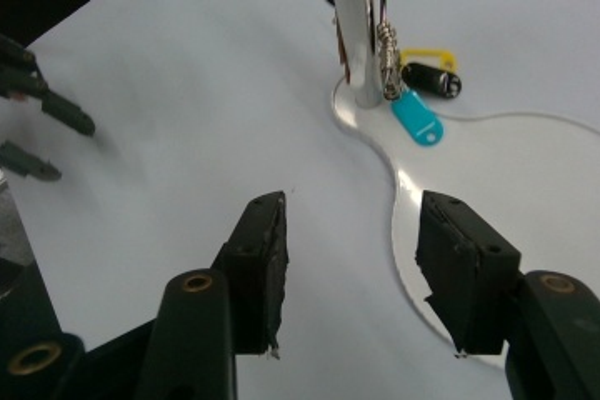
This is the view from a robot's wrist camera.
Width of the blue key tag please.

0.9in

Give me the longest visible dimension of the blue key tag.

1.7in

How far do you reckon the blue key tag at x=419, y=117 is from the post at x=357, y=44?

3.2in

